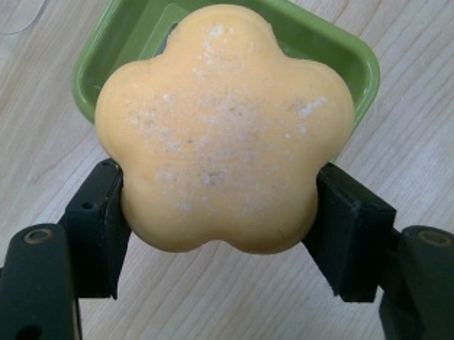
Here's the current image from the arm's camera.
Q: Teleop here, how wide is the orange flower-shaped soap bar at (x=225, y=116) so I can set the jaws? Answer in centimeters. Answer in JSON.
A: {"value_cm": 5.2}
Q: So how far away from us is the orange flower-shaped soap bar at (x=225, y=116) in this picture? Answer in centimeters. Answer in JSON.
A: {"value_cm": 6.1}
